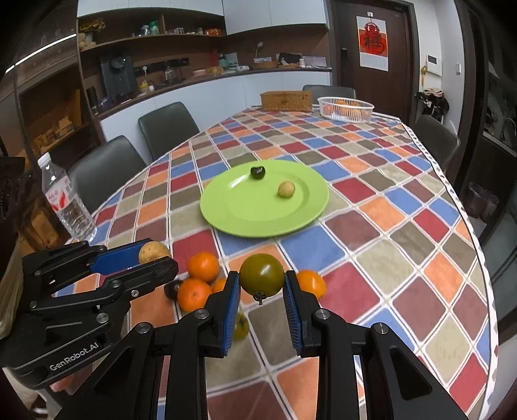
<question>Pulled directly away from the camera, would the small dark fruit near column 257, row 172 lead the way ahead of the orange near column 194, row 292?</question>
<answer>yes</answer>
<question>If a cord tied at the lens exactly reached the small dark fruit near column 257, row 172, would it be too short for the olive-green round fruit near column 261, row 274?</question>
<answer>no</answer>
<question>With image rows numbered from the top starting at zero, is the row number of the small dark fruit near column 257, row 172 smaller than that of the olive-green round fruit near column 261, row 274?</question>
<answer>yes</answer>
